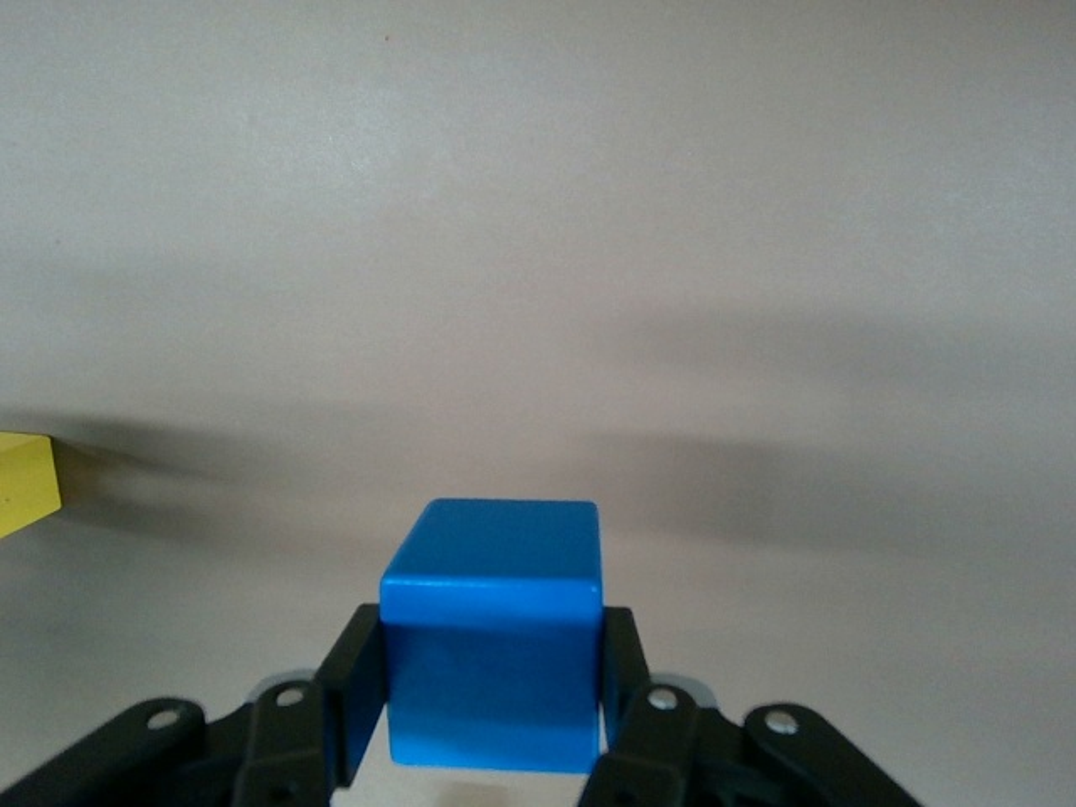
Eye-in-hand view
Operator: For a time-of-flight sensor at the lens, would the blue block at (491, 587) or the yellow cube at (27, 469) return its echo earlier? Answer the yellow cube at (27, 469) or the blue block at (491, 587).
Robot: The blue block
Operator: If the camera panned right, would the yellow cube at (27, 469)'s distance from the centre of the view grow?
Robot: Yes
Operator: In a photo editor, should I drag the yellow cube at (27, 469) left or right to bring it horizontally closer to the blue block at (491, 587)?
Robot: Right
